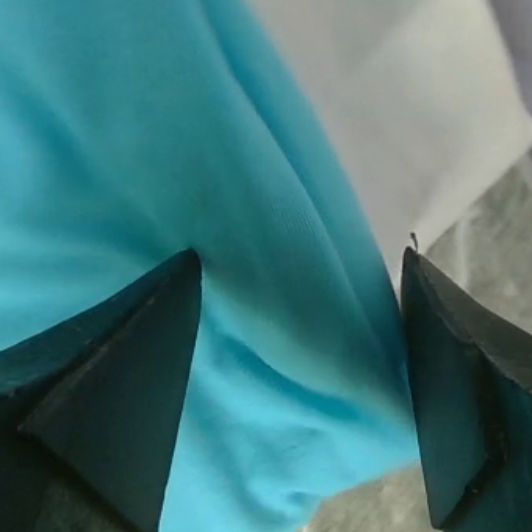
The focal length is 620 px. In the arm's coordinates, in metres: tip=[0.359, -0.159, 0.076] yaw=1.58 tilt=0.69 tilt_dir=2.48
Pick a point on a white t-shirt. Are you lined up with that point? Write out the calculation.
White t-shirt: at (338, 24)
Going straight down, the gripper lands at: (298, 269)
Offset right in the image ≈ 0.032 m
Offset up in the image ≈ 0.053 m
Image right, in the arm's axes = (cos(yaw), sin(yaw)) = (cos(1.58), sin(1.58)) = (-0.009, 1.000)
Image up, in the arm's axes = (-sin(yaw), cos(yaw)) = (-1.000, -0.009)
Move = offset right × image right + offset up × image up = 0.032 × (-0.009, 1.000) + 0.053 × (-1.000, -0.009) = (-0.053, 0.032) m
New position = tip + move = (0.359, -0.159) + (-0.053, 0.032) = (0.306, -0.127) m
Length of the move = √((-0.053)² + 0.032²) = 0.062 m
Lined up (within 0.02 m)? 0.062 ≥ 0.02, so no
